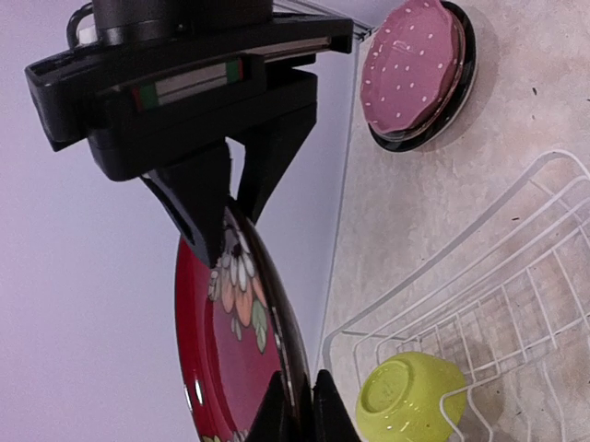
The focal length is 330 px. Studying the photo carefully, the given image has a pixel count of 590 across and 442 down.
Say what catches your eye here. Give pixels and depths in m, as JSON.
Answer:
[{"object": "black plate", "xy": [469, 64], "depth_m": 0.282}, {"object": "pink plate", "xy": [413, 72], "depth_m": 0.356}, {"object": "lime bowl", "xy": [411, 398], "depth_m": 0.227}]

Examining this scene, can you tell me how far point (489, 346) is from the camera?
0.263 metres

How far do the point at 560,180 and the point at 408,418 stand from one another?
0.240 m

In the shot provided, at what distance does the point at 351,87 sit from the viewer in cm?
64.7

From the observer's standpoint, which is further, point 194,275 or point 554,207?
point 554,207

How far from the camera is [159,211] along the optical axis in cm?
51.1

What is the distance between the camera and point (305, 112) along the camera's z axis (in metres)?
0.112

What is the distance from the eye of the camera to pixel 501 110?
11.18 inches

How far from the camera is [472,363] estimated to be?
0.904ft

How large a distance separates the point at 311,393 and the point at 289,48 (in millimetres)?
100

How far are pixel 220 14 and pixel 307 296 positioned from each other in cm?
57.2

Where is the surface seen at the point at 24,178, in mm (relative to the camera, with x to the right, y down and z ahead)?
(-466, -74, 419)

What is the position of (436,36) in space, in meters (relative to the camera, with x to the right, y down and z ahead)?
(0.164, -0.217, 0.314)

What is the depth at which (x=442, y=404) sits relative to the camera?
0.710 feet

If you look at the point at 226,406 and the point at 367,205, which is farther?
the point at 367,205

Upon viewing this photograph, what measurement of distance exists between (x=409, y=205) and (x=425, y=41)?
21.4 cm

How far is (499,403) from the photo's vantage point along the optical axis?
9.13 inches

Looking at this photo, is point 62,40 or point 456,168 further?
point 62,40
